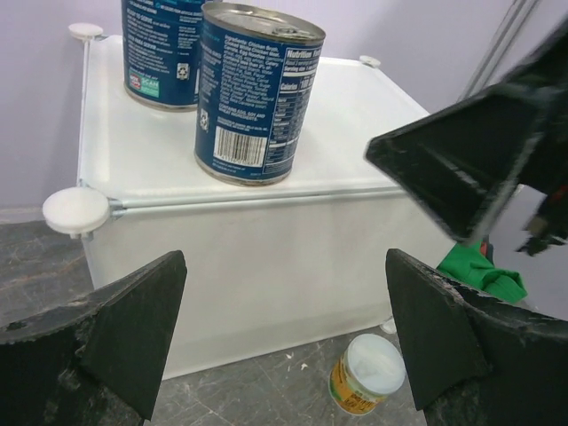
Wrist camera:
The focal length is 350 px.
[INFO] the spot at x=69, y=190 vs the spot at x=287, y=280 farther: spot at x=287, y=280
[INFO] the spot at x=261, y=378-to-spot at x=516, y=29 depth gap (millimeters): 215
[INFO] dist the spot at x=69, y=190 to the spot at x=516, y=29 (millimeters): 830
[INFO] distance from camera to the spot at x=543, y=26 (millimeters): 652
